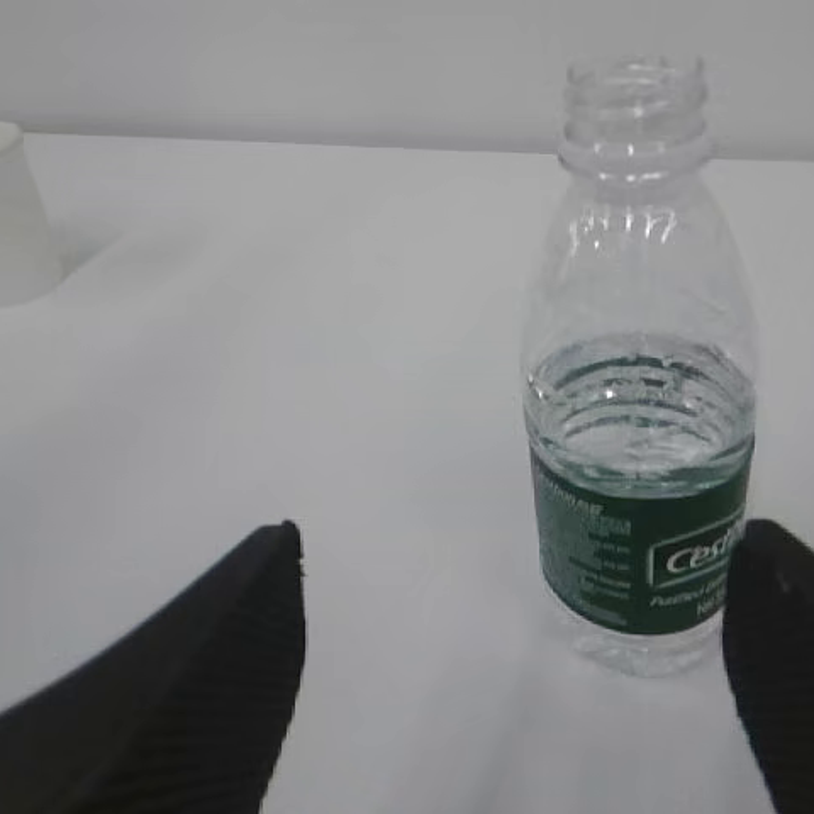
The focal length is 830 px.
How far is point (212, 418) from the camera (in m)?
0.37
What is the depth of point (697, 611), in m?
0.23
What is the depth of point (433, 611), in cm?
27.6
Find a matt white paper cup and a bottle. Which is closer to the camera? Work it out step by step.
Matt white paper cup: at (12, 255), depth ≈ 46.2 cm
Bottle: at (638, 355), depth ≈ 19.4 cm
Compare the depths: 19.4 < 46.2
Answer: bottle
